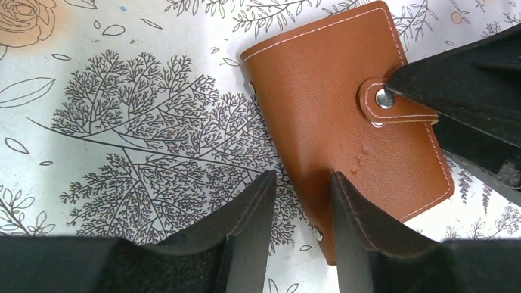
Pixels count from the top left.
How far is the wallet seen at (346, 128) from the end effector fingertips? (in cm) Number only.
3.1
